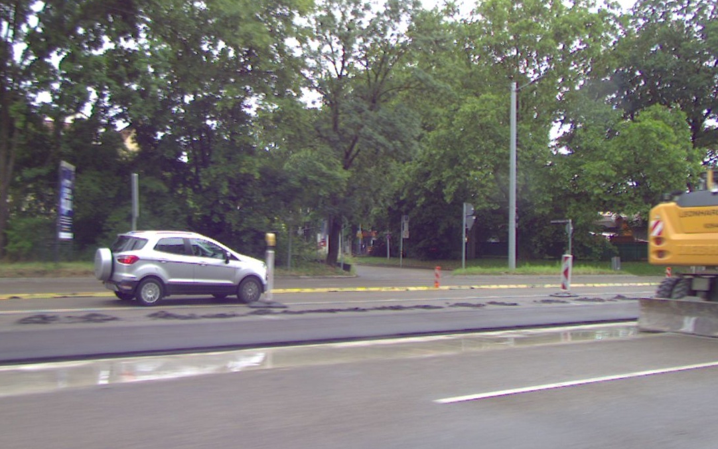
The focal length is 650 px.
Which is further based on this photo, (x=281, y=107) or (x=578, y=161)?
(x=578, y=161)

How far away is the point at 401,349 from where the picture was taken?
9.68m

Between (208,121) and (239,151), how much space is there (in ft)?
12.4

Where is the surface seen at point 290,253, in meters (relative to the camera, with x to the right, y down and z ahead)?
(-3.50, 1.39, 32.64)

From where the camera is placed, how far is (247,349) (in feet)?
29.6

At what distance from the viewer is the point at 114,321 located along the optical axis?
34.1 ft

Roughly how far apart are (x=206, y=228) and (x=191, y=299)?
1635 cm

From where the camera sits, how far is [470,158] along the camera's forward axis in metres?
47.5

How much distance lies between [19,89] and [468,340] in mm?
24187

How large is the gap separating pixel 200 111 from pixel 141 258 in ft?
57.0

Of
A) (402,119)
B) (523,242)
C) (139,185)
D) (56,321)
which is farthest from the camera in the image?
(523,242)

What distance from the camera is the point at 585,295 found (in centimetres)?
1974

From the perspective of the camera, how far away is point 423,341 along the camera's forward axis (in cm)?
1046

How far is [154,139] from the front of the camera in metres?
27.7

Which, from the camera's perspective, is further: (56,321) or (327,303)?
(327,303)

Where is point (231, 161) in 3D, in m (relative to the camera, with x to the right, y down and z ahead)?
(-5.17, -2.45, 26.06)

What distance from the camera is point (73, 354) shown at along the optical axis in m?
7.91

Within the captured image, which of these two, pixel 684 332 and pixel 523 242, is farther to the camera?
pixel 523 242

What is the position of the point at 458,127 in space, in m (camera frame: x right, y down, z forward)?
(7.79, -7.51, 54.81)

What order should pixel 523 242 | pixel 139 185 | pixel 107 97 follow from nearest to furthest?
1. pixel 107 97
2. pixel 139 185
3. pixel 523 242

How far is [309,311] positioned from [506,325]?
3777 mm

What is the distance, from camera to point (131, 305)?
42.5ft

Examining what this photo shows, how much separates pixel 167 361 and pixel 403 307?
17.5ft
